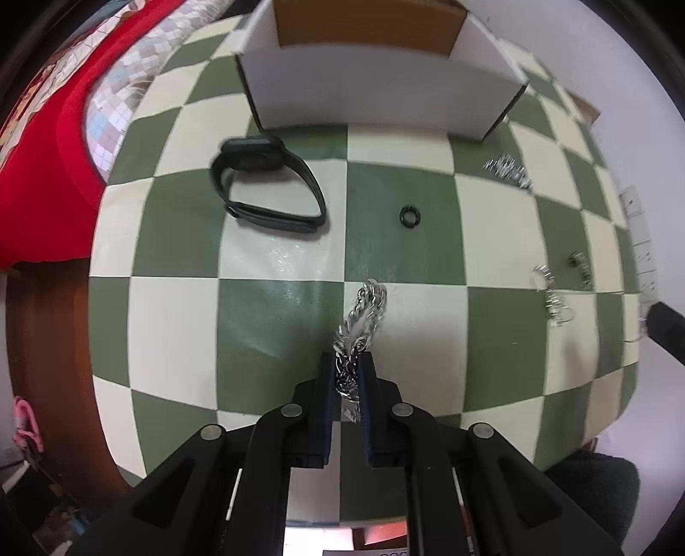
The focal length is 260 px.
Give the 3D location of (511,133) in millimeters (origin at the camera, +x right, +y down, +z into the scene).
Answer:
(152, -143, 171)

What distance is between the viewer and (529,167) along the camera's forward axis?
167mm

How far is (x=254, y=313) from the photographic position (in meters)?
0.143

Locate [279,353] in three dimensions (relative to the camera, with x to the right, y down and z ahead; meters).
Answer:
(-0.036, 0.035, 0.140)

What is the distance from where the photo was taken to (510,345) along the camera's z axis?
147mm

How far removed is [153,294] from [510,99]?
0.275 meters

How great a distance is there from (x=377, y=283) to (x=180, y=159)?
0.567 feet

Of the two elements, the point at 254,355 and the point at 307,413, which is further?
the point at 254,355

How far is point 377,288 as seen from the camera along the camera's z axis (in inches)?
5.80

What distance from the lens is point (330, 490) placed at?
0.130 m

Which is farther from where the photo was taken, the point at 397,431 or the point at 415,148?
the point at 415,148

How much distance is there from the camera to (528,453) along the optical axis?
5.37 inches

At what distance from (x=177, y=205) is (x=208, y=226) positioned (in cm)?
3.4

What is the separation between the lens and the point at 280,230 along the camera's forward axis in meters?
0.149

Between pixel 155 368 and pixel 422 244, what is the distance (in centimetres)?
19.0

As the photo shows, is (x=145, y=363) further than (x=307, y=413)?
Yes

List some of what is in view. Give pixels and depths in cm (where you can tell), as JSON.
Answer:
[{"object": "black watch", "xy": [266, 184], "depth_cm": 15.3}, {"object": "thick silver chain", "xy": [363, 312]}, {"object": "open white box", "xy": [377, 90], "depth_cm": 12.7}, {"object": "small dark ring", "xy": [410, 216]}, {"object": "checkered table", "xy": [278, 325], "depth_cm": 14.2}]

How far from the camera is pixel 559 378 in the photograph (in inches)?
5.71
